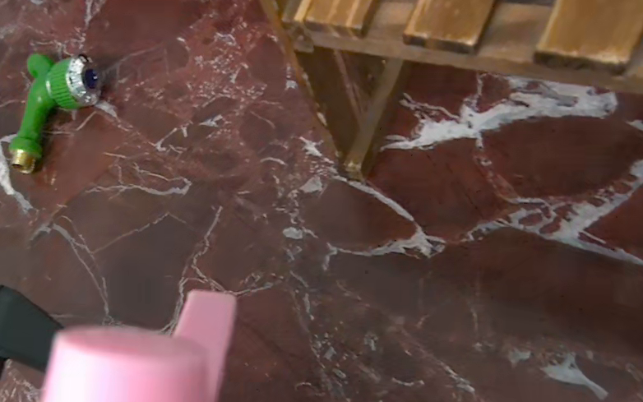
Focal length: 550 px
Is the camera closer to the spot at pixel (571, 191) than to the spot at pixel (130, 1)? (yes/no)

Yes

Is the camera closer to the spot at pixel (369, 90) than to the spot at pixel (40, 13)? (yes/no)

Yes

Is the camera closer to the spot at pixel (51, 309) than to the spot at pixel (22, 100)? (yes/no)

Yes

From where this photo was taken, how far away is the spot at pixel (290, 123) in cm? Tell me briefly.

It's roughly 39.7 centimeters from the lens.

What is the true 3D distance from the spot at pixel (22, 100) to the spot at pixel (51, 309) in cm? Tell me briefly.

I'd say 20.0 centimeters.

